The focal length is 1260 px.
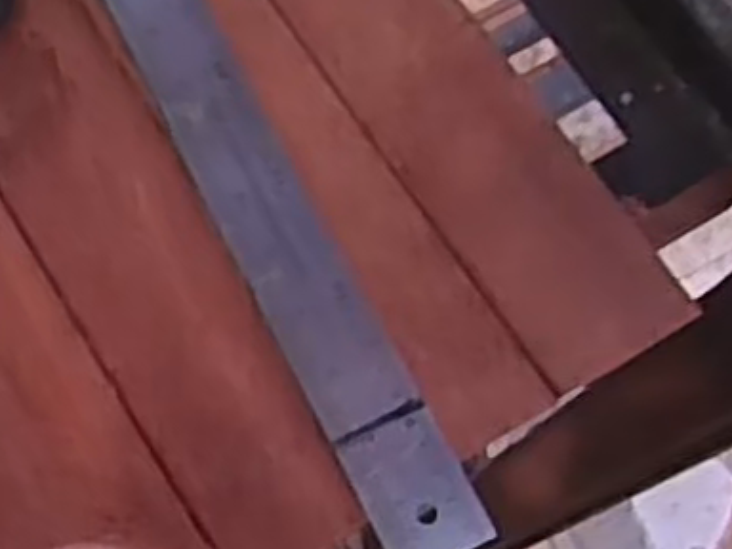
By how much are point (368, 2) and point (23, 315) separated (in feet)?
0.606

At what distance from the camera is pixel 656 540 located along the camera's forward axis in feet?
4.012

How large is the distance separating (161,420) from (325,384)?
5.9 centimetres

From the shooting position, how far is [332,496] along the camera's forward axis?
433 mm

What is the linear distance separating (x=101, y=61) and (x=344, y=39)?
9.5 centimetres

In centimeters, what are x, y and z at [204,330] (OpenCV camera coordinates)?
(-5.8, 2.0, 44.9)

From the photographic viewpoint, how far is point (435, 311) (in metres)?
0.463

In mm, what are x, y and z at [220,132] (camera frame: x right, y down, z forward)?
(-56, -54, 473)

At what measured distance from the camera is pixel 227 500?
429mm

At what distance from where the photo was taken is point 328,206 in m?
0.475

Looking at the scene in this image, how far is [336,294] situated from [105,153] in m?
0.102

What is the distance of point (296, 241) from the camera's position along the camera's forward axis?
0.462 m

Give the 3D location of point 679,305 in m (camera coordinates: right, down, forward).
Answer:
(0.112, 0.011, 0.482)

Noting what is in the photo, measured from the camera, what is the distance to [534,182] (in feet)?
1.589

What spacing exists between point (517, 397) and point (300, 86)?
0.471 feet

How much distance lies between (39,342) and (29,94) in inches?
3.95

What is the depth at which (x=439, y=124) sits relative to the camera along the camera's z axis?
1.608 ft

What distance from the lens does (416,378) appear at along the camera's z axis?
0.450 meters
